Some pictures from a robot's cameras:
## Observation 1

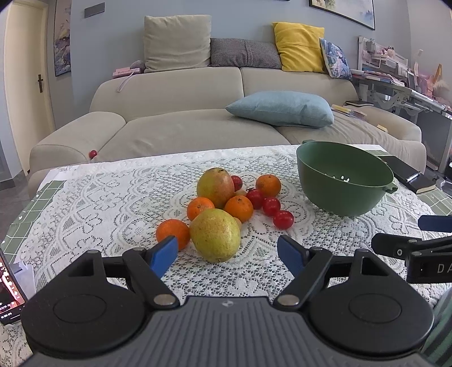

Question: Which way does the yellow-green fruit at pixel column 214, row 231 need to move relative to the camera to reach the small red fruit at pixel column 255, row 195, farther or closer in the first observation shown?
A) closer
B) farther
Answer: B)

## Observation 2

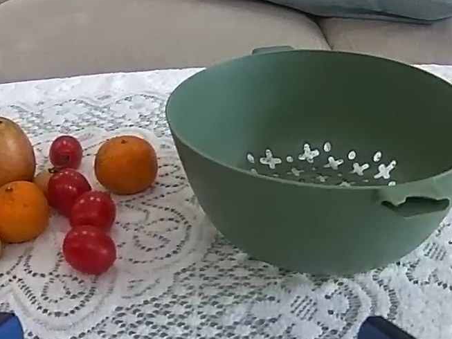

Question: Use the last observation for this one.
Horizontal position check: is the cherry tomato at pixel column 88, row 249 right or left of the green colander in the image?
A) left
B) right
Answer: A)

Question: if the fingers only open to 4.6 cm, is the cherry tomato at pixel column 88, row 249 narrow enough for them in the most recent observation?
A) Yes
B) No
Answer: A)

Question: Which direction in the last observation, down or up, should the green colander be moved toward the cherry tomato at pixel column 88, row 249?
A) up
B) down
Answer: B)

